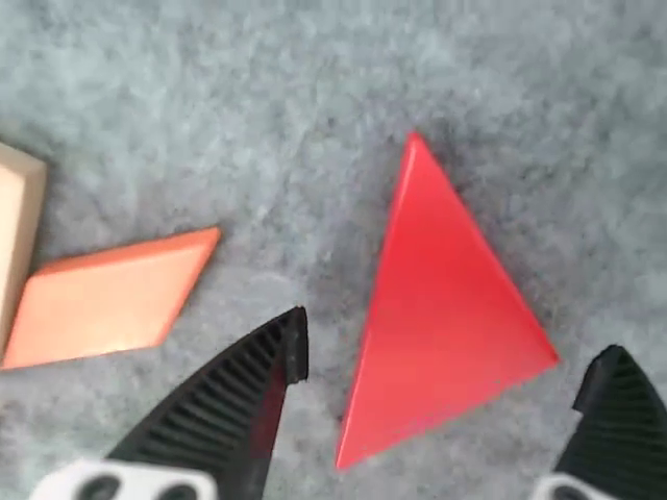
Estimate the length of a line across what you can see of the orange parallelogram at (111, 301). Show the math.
Physical size ≈ 2.6 cm
Edges: (101, 252), (122, 349)
Size in pixels = sqrt((122 - 101)^2 + (349 - 252)^2) = 99 px
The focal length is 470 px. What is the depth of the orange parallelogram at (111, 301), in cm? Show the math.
Distance = focal length * physical size / size in pixels = 470 * 2.6 / 99 = 12.3 cm
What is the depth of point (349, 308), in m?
0.122
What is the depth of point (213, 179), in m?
0.108
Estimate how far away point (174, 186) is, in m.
0.109
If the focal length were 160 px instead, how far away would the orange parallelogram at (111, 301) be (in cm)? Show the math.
Distance = focal length * physical size / size in pixels = 160 * 2.6 / 99 = 4.2 cm
